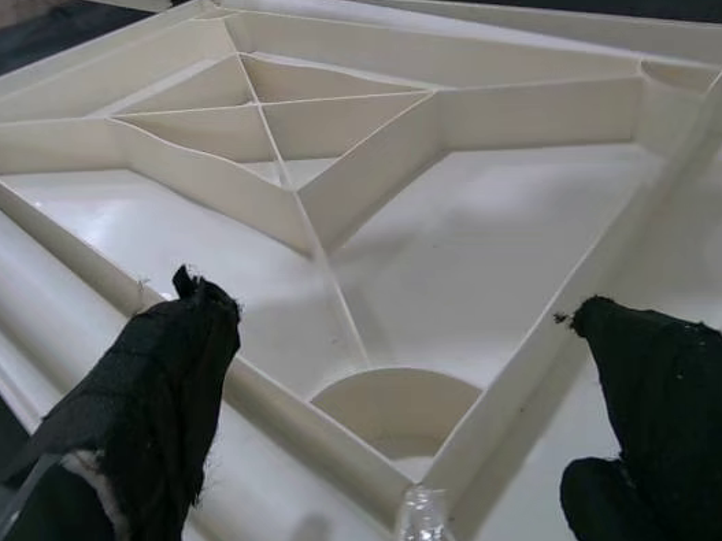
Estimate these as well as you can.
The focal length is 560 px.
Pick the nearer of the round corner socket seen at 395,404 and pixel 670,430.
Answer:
pixel 670,430
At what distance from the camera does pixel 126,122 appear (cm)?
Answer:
approx. 30.2 cm
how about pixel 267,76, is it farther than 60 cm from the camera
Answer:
no
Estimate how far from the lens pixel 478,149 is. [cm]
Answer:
approx. 28.1 cm
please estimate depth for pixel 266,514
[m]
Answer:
approx. 0.125 m
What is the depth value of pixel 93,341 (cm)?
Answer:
approx. 16.7 cm
